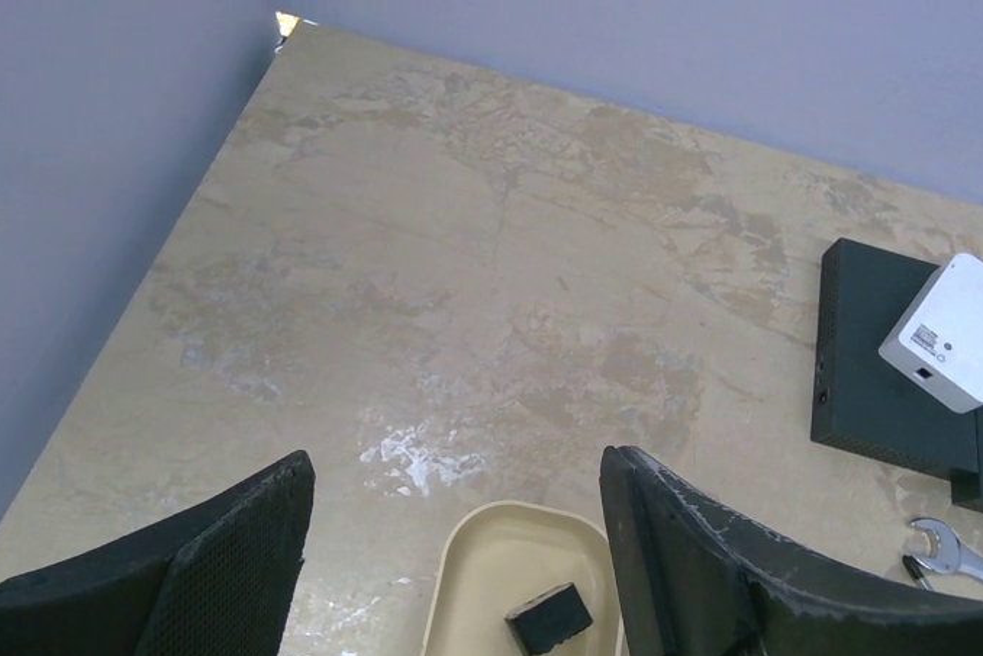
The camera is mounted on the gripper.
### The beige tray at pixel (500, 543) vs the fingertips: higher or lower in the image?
lower

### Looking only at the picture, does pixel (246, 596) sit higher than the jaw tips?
no

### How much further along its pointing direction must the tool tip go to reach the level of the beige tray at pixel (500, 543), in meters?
~0.086 m

